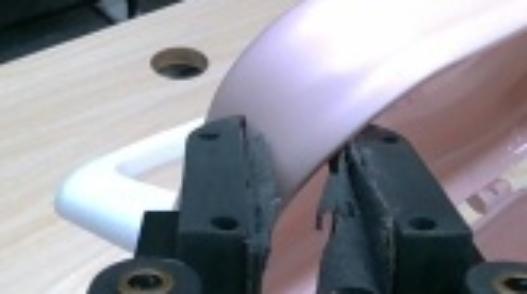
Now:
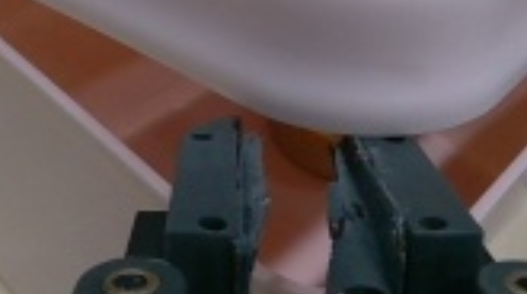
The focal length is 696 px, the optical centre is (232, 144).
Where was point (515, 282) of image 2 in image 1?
on the gripper
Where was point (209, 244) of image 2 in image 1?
on the gripper
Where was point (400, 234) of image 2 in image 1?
on the gripper
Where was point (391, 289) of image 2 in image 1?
on the gripper
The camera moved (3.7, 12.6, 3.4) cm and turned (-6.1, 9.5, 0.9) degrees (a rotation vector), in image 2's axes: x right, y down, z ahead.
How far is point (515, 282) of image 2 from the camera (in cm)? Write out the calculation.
Same point in image 1: it moves with the camera, so can't triangulate
Depth ≈ 7.2 cm
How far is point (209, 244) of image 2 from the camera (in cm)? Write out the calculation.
Same point in image 1: it moves with the camera, so can't triangulate
Depth ≈ 7.7 cm
